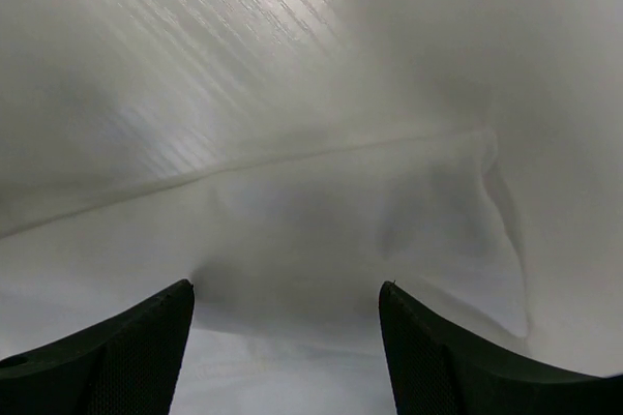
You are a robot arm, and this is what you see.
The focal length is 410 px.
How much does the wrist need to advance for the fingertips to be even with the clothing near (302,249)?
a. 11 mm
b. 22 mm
b
